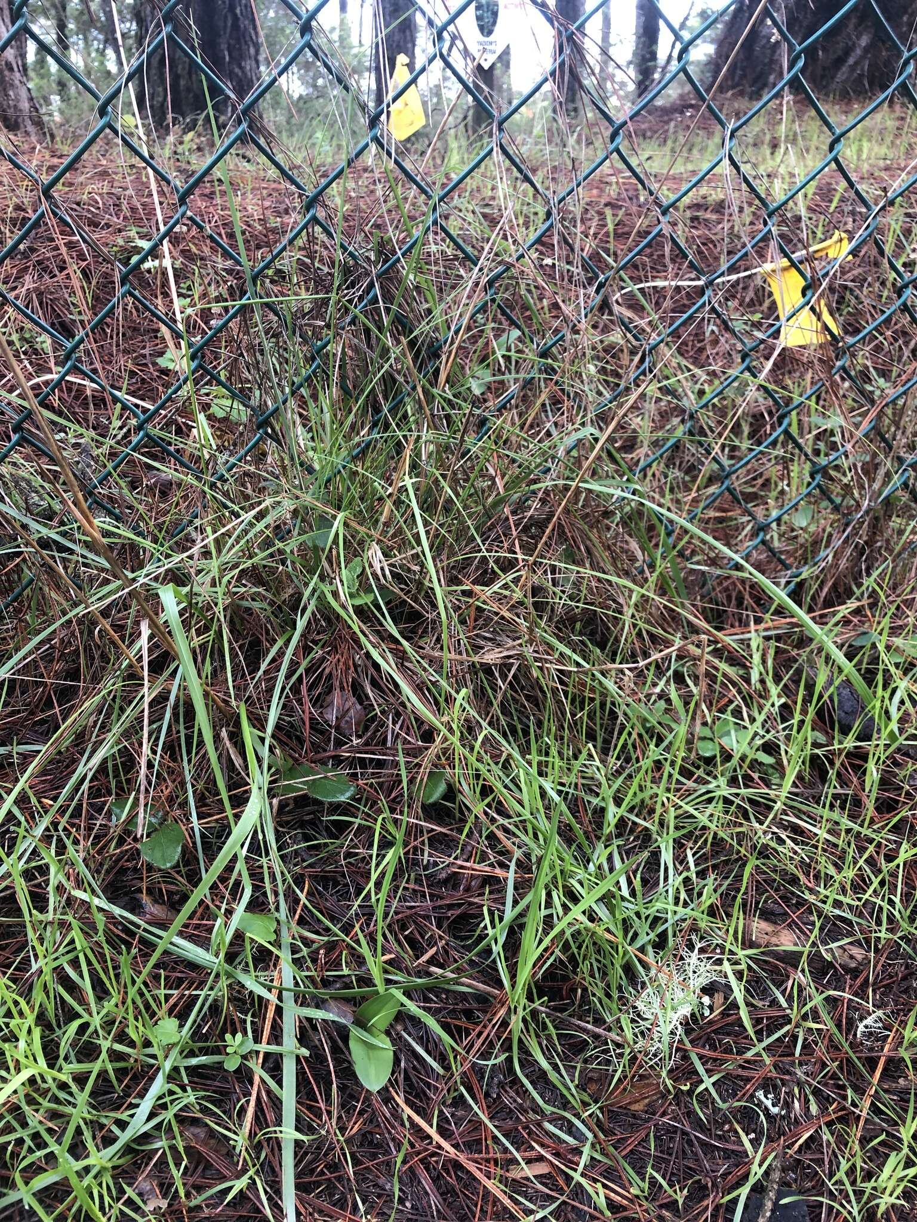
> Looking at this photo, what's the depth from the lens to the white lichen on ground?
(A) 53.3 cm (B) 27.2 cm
A
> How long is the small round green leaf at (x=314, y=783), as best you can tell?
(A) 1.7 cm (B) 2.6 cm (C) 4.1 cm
C
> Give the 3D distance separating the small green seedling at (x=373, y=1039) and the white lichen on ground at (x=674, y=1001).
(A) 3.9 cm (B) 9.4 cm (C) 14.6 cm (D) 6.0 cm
C
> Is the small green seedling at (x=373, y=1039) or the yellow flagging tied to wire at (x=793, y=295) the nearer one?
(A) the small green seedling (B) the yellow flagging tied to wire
A
